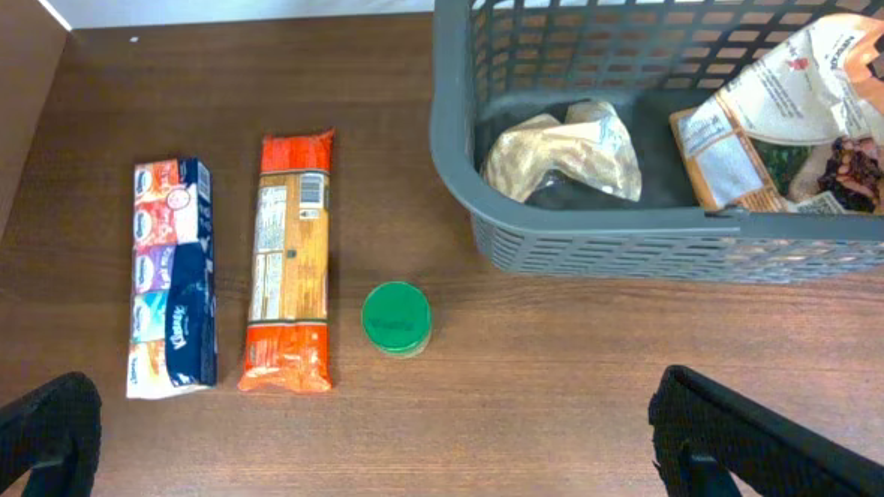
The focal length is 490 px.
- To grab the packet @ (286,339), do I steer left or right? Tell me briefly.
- left
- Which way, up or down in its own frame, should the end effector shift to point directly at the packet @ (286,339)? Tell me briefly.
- The gripper should go down.
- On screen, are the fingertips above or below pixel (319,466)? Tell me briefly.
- The fingertips appear above pixel (319,466) in the picture.
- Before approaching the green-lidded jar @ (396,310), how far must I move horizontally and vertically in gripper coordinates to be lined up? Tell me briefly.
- Move 0.3 inches left and 7.9 inches down.
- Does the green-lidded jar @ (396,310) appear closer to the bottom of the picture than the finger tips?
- No.
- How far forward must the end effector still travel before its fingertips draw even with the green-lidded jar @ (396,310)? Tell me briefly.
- Roughly 12.2 inches.
